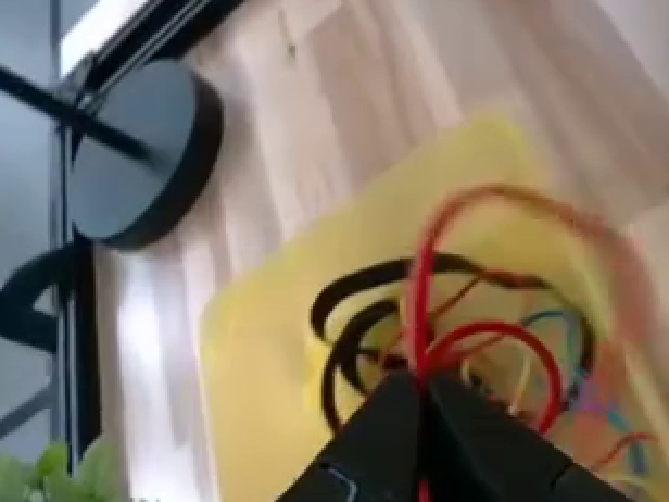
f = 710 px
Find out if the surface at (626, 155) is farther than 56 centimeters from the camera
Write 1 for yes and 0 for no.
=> 0
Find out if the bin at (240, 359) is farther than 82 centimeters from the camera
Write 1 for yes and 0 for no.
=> 0
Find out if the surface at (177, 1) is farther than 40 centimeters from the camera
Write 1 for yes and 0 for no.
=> 1
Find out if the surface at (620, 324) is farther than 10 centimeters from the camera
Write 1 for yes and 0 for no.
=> 1
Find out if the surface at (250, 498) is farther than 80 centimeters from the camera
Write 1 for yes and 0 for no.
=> 0
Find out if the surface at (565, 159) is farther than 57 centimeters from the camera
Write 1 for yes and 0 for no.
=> 0
